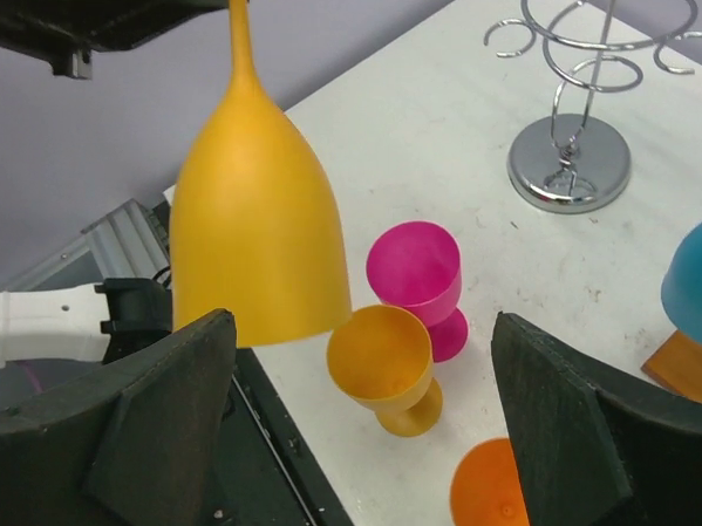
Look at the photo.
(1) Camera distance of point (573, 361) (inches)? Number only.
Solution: 3.9
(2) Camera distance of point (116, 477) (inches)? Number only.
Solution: 3.2
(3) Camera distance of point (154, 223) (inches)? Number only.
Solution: 30.2
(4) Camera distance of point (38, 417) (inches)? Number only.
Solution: 2.7
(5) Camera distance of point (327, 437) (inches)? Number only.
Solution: 21.7
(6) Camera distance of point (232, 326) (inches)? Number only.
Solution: 5.7
